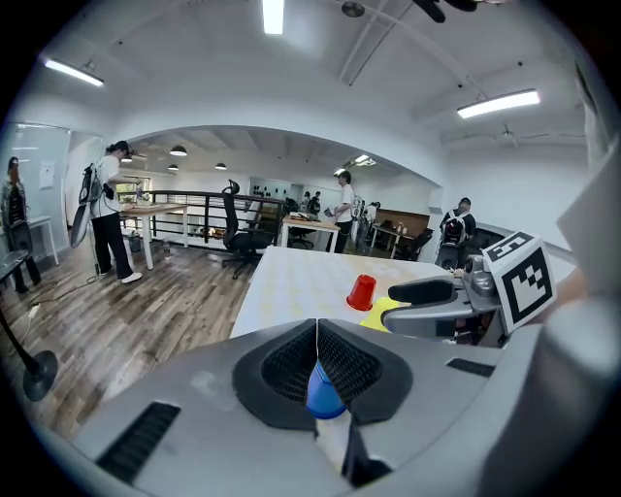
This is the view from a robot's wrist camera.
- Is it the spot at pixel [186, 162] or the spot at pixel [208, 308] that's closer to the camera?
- the spot at pixel [208, 308]
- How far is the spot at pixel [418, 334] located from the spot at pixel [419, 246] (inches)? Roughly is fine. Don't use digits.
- one hundred forty-six inches
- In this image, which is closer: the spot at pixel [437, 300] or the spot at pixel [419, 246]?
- the spot at pixel [437, 300]
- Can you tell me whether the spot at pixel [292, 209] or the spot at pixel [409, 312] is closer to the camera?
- the spot at pixel [409, 312]
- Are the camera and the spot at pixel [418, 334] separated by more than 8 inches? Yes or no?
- no
